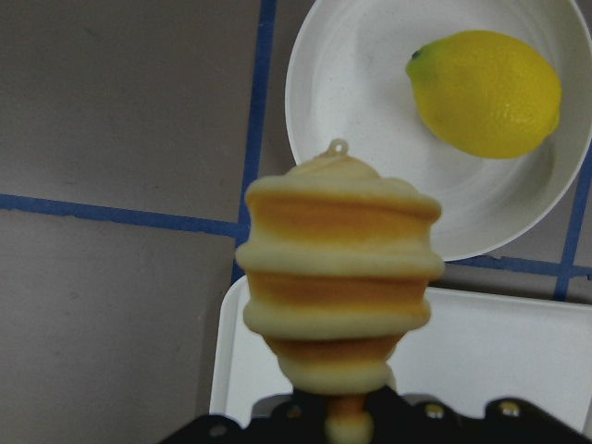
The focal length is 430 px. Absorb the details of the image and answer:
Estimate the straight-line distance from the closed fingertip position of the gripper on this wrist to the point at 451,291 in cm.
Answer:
16.9

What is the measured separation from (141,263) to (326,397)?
213 millimetres

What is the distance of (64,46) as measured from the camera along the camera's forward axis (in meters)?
0.27

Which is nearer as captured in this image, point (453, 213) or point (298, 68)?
point (298, 68)

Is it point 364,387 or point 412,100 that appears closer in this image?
point 364,387

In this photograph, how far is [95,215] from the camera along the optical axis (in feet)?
0.95

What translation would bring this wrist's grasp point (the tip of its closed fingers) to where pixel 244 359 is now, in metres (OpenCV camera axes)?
(-0.050, 0.042, 0.152)

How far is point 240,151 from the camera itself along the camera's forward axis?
28.9 centimetres

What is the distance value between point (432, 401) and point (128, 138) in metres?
0.25

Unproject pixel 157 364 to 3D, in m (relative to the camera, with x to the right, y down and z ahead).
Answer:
(-0.101, 0.103, 0.311)

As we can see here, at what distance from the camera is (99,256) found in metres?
0.29

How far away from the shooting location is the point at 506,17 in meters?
0.28

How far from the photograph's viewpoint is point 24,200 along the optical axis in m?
0.28

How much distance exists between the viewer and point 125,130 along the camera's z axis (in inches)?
11.10

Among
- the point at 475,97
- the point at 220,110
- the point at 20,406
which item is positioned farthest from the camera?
the point at 20,406

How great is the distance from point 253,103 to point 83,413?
254 mm

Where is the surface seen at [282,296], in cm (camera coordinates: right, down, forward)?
(-0.4, 2.0, 11.6)

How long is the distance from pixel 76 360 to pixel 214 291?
0.11 m

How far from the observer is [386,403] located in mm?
116

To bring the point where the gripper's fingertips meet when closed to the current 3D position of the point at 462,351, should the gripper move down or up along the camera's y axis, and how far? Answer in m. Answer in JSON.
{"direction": "down", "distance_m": 0.040}

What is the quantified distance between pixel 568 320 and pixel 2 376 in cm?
41.7

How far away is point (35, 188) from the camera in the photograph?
28.4 centimetres

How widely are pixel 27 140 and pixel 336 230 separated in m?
0.25

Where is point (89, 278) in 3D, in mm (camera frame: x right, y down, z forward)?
(-144, 39, 297)

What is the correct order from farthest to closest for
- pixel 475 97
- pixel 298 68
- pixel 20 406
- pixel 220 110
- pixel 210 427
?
pixel 20 406 > pixel 220 110 > pixel 298 68 > pixel 475 97 > pixel 210 427

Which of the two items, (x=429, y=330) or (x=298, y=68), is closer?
(x=298, y=68)

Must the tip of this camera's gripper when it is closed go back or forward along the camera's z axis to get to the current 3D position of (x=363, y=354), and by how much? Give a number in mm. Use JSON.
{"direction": "back", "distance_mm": 41}
